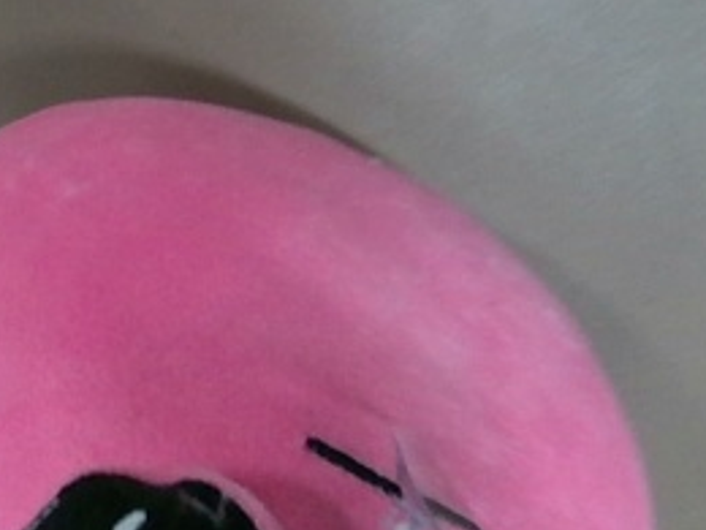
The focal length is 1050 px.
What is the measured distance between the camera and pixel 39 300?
175 mm

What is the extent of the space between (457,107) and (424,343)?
102mm

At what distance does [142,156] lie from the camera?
0.194 m

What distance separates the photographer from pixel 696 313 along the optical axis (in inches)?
11.65

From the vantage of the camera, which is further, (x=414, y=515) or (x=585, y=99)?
(x=585, y=99)

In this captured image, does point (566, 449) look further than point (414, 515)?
Yes

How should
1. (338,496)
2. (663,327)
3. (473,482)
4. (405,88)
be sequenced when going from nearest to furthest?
(338,496)
(473,482)
(405,88)
(663,327)

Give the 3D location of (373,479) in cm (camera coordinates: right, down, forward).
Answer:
(0.3, 3.3, 16.4)

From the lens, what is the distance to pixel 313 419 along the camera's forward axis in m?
0.165

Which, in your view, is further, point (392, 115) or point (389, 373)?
point (392, 115)

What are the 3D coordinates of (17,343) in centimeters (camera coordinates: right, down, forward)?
(-5.7, 1.4, 17.3)

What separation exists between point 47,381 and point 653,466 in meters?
0.195

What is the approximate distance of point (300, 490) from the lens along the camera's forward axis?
0.158 meters

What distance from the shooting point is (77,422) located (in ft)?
0.536

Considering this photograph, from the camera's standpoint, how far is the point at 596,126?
0.915ft

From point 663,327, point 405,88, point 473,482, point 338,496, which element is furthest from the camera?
point 663,327

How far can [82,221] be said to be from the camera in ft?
0.600

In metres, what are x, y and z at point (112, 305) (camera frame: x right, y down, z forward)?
(-0.040, 0.007, 0.173)

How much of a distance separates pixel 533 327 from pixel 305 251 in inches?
2.36

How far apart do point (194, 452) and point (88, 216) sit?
0.049 m

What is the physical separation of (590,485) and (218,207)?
0.086 meters

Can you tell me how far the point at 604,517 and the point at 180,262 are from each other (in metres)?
0.094

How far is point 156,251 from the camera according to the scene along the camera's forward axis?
179 mm
